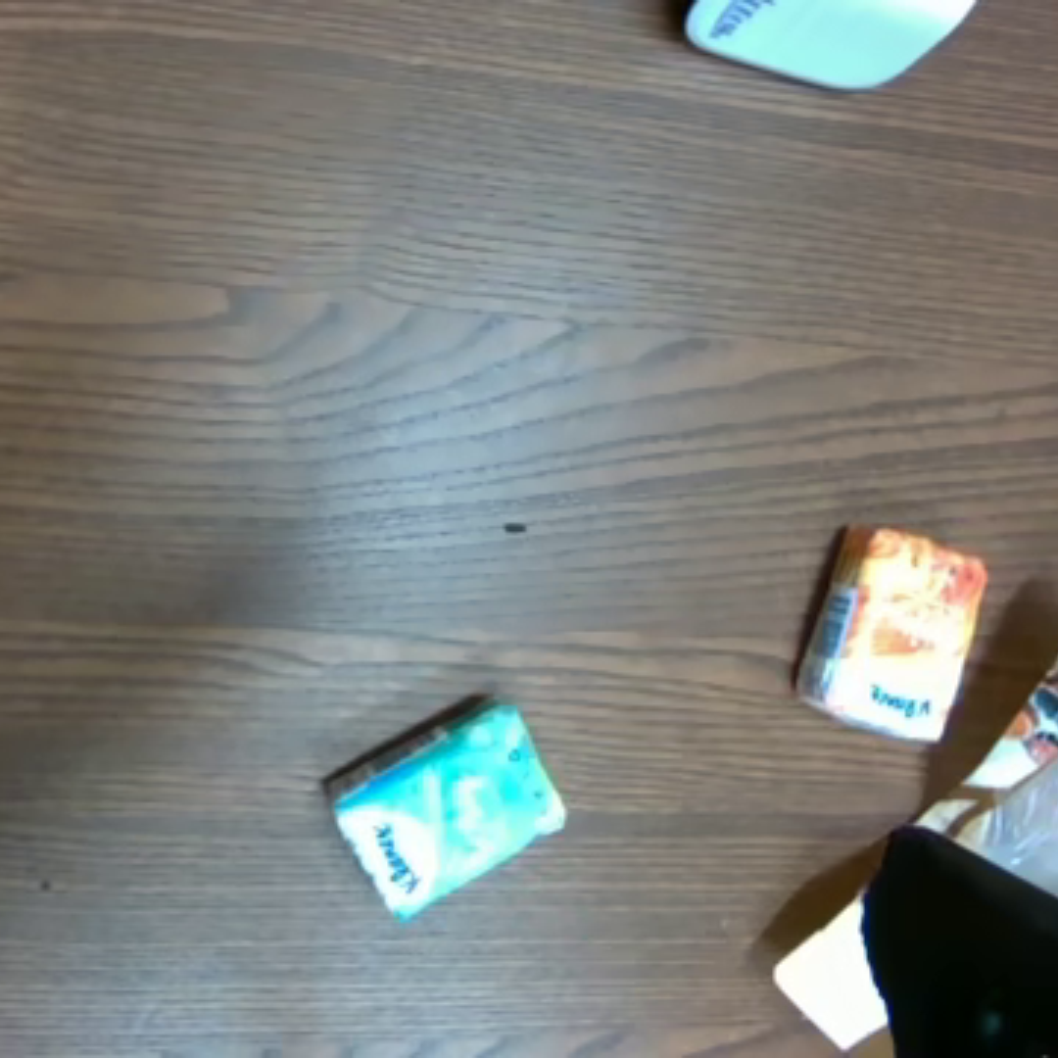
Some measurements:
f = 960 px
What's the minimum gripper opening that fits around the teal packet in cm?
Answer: about 7.2 cm
